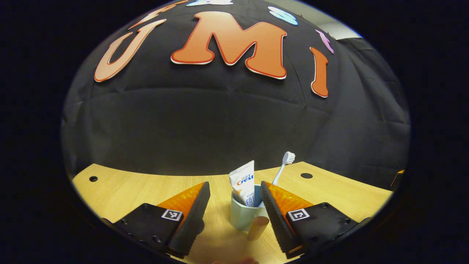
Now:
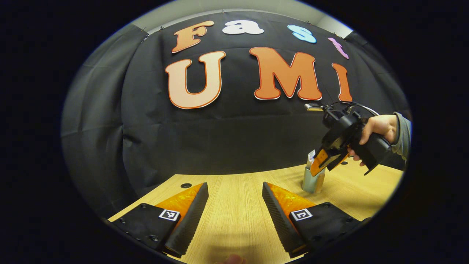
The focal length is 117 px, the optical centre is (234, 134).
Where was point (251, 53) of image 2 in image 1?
[196, 16]
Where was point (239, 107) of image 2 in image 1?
[146, 75]
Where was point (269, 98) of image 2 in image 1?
[192, 62]
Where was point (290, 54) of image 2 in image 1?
[251, 21]
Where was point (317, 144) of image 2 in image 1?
[269, 146]
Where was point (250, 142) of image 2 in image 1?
[153, 132]
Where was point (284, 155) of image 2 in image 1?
[211, 158]
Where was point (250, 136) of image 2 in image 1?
[153, 122]
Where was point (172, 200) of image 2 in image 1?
on the gripper
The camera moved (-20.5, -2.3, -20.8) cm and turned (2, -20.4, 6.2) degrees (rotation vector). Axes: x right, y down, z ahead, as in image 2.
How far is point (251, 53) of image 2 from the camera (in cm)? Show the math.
Match in image 1: (196, 16)
Lens distortion: too large to triangulate
Estimated depth ~ 44.2 cm
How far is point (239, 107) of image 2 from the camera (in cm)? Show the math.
Match in image 1: (146, 75)
Lens distortion: too large to triangulate
Estimated depth ~ 52.1 cm
